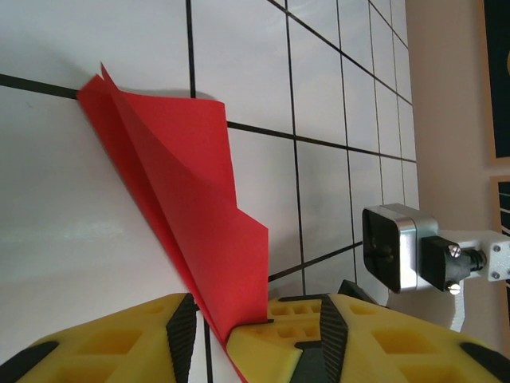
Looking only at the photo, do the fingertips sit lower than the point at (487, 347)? no
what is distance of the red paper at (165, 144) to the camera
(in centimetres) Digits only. 15.2
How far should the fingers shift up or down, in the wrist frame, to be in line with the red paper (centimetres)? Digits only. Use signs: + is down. -2.6
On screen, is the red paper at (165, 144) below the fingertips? no
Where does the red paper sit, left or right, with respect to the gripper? left
